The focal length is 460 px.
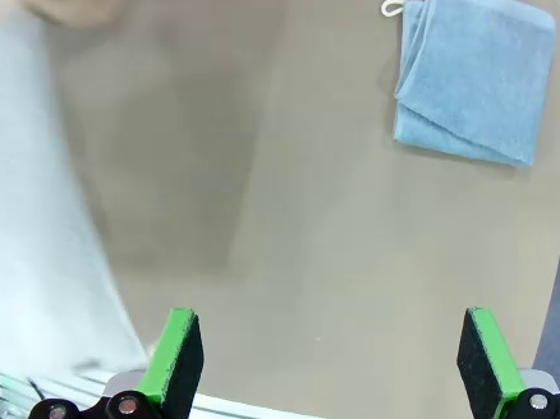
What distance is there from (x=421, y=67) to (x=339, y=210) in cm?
18.3

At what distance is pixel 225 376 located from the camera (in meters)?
0.551

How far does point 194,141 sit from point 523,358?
18.87 inches

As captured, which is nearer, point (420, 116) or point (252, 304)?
point (420, 116)

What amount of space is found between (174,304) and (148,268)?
0.054 metres

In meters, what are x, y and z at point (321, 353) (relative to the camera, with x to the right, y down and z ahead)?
(0.048, 0.171, 0.532)

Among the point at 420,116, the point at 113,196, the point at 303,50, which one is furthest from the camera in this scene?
the point at 113,196

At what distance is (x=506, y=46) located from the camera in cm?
45.4

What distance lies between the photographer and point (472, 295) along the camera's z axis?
0.502 metres

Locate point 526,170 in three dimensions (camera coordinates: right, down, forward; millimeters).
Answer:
(284, -45, 484)

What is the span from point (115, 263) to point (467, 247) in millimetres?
426

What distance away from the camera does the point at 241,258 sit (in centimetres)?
53.7

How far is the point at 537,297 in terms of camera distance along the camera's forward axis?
0.491 meters

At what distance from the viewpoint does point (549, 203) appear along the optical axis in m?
0.482

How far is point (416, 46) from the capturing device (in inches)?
18.89

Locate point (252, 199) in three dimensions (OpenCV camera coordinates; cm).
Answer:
(-3.2, -1.1, 53.0)

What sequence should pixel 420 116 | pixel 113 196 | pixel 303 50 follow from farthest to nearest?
pixel 113 196, pixel 303 50, pixel 420 116

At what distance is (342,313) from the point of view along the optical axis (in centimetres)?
52.5

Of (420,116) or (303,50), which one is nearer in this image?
(420,116)

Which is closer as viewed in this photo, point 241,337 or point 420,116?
point 420,116

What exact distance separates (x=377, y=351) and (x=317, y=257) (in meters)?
0.135

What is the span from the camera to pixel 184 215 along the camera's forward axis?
0.543 m

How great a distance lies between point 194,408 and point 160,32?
1.874 feet
